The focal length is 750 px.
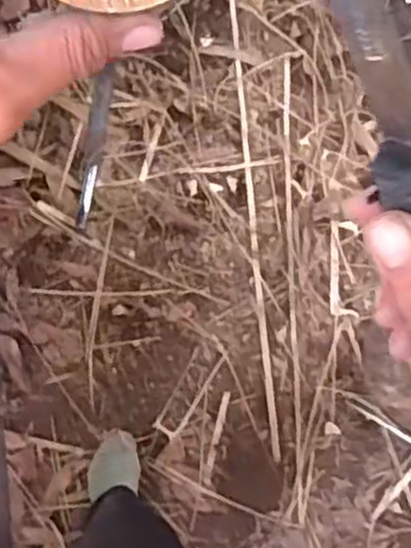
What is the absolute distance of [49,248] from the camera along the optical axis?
1532mm

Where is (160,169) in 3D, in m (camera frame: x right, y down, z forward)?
(-0.095, -0.221, 1.587)

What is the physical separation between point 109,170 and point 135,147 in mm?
75

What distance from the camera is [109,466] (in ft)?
4.584

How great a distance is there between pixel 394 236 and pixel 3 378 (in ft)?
4.288

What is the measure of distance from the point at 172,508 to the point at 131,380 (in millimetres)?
247

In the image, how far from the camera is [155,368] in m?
1.488

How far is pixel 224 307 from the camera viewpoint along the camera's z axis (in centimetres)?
151.8

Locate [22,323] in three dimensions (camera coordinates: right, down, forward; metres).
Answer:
(-0.357, 0.096, 1.497)

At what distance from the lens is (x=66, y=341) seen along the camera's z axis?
4.909 feet

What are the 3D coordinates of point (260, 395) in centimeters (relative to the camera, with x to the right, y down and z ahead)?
(10.6, 23.2, 146.3)

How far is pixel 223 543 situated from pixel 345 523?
0.224 meters

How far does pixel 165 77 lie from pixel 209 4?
0.710 ft

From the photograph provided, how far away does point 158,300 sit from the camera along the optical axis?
152.6cm

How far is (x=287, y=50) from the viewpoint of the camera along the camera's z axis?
1654mm

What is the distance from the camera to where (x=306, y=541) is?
1.391 meters

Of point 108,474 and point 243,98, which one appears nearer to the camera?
point 108,474

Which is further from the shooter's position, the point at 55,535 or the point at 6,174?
the point at 6,174

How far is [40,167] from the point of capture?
1564 millimetres

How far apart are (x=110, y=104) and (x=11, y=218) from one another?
326 mm

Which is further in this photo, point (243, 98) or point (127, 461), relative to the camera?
point (243, 98)
